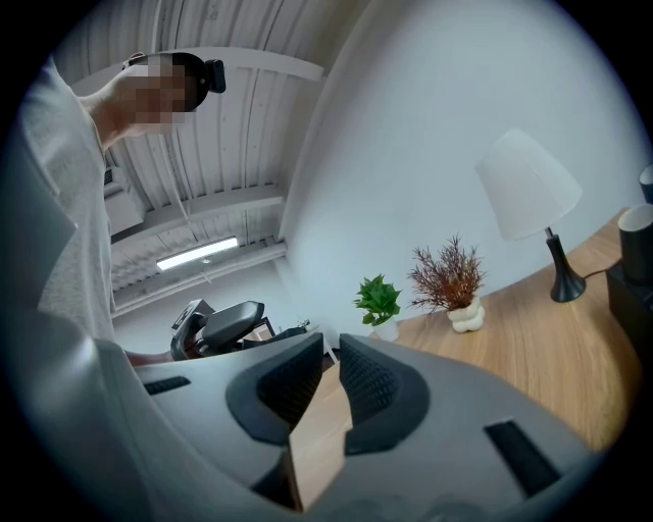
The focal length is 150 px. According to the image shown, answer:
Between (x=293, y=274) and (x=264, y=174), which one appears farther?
(x=293, y=274)

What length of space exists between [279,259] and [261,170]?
206.7 cm

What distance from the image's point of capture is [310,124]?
1.280 meters

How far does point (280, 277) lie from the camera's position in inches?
137.61

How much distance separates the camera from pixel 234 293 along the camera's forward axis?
302.4 centimetres

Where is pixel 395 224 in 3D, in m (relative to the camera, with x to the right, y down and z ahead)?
(0.506, -0.254, 1.078)

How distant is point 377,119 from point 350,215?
0.837 meters

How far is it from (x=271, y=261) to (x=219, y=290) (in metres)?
1.349

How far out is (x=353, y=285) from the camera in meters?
1.724

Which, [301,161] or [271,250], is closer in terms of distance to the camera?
[301,161]

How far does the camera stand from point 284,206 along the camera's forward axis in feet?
7.718

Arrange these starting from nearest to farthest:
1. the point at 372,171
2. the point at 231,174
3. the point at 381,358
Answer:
the point at 381,358 < the point at 372,171 < the point at 231,174

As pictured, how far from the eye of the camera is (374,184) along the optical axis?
3.617 feet

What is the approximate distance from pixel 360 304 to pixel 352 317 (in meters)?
1.480

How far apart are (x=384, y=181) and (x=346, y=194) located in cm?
43.1

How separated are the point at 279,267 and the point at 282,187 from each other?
187.4 cm

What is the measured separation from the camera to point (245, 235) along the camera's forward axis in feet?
9.808

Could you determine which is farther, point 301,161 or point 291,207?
point 291,207

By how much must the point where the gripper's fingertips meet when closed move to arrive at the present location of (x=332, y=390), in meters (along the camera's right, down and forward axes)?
(0.023, 0.410, 0.333)

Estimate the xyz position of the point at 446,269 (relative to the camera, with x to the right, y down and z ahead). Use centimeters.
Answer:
(32.3, 3.0, 35.6)

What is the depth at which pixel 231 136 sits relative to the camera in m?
1.260

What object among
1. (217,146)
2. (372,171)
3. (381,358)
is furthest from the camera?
(217,146)

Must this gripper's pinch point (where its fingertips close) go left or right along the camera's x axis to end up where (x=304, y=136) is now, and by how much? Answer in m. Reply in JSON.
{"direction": "left", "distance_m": 0.240}

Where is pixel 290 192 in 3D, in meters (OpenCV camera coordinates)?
(-0.538, -0.963, 2.083)

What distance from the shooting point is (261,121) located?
4.222ft

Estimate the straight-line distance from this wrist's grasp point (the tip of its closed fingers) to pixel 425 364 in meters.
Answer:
0.073

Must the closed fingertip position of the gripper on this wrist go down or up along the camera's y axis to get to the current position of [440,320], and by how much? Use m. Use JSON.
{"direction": "down", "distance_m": 0.187}
